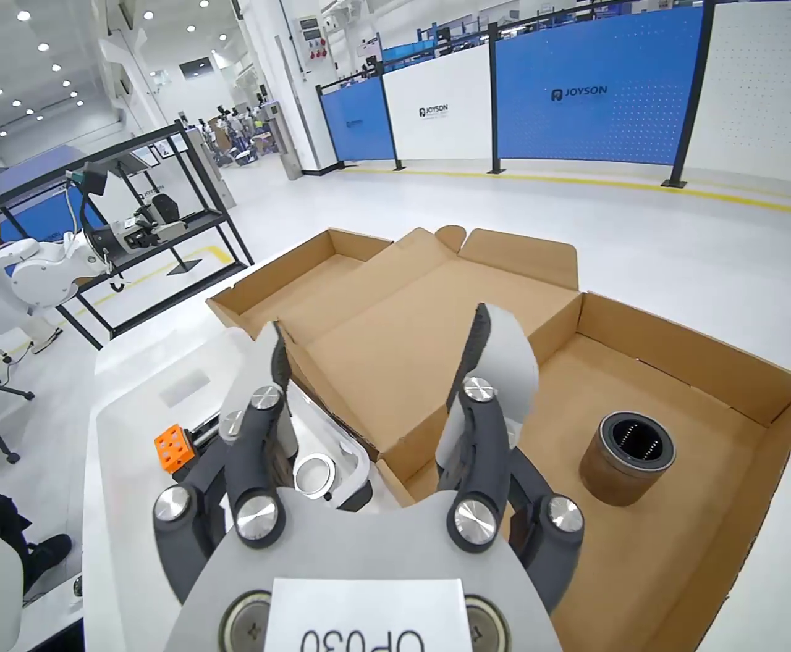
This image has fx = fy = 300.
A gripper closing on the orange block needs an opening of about 0.04m.
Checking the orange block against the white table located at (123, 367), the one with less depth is the orange block.
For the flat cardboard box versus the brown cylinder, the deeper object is the flat cardboard box.
